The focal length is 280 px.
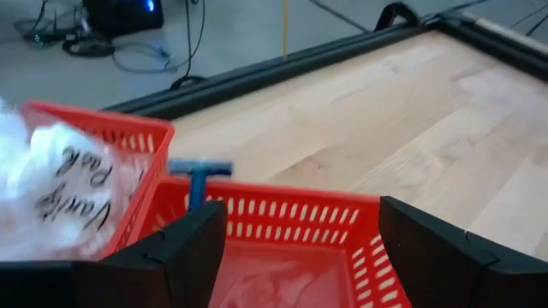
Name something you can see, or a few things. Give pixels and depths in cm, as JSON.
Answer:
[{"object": "blue razor", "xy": [199, 174], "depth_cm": 16.8}, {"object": "white packet", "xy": [51, 188], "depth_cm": 14.0}]

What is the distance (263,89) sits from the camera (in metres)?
0.338

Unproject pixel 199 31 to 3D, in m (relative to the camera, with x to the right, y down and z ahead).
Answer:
(-0.611, -0.994, 2.183)

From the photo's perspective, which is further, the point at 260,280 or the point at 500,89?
the point at 500,89

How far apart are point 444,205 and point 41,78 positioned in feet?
6.935

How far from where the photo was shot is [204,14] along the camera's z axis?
7.739ft

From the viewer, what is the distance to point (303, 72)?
1.206ft

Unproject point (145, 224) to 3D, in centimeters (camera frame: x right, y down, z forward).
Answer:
(-7.2, 3.8, 15.3)

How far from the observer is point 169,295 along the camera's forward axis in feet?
0.202

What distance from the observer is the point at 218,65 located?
1908 millimetres

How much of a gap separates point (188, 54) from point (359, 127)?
1.917 meters

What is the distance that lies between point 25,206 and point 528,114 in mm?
531

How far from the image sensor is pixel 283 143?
0.927ft

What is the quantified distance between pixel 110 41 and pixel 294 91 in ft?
6.951

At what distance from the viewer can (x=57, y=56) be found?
1.767 meters

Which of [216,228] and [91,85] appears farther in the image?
[91,85]

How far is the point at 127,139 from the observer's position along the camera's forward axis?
20.4 cm

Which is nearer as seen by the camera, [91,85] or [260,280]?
[260,280]
